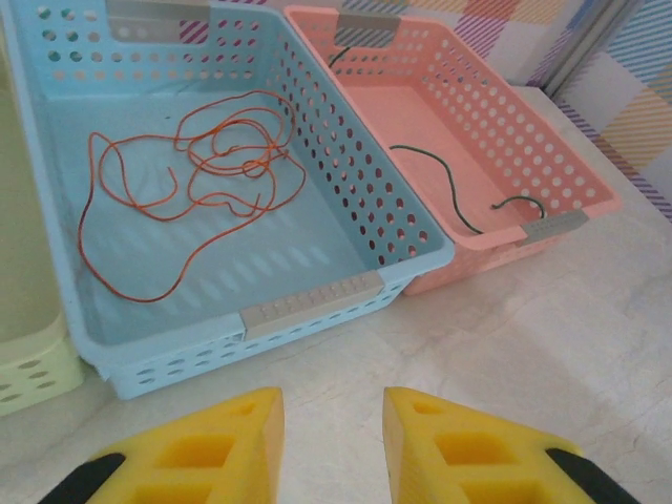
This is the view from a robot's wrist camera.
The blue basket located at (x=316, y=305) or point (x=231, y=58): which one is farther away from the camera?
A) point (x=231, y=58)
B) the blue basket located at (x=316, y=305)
A
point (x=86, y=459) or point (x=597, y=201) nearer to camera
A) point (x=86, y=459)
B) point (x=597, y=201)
A
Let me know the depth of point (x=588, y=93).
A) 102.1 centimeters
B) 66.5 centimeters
B
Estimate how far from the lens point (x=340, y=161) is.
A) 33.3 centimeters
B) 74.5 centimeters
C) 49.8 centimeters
A
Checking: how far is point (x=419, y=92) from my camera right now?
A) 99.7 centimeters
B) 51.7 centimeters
B
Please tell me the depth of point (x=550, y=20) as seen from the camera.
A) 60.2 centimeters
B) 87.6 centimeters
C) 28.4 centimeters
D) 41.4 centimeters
A
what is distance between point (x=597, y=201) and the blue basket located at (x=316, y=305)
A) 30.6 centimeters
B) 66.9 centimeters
A
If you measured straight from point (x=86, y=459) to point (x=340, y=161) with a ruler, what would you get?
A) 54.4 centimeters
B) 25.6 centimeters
B
